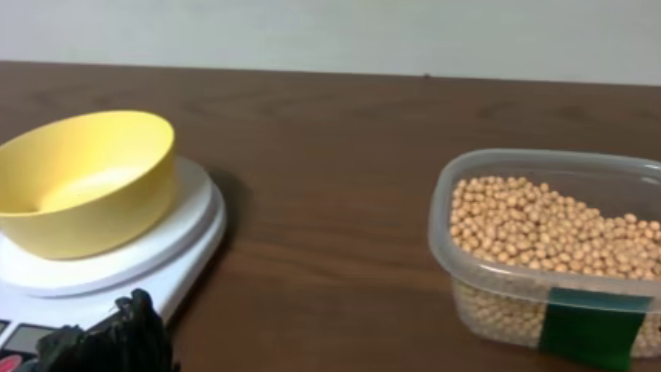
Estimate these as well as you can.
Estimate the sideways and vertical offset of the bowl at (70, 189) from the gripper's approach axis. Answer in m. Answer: Move 0.233 metres left and 0.100 metres down.
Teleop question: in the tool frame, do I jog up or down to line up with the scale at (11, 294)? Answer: Move the gripper down.
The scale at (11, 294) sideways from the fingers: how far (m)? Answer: It's 0.232 metres left.
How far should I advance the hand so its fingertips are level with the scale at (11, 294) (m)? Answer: The scale at (11, 294) is 0.161 metres ahead.
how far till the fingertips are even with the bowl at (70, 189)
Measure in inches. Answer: 9.3 inches.
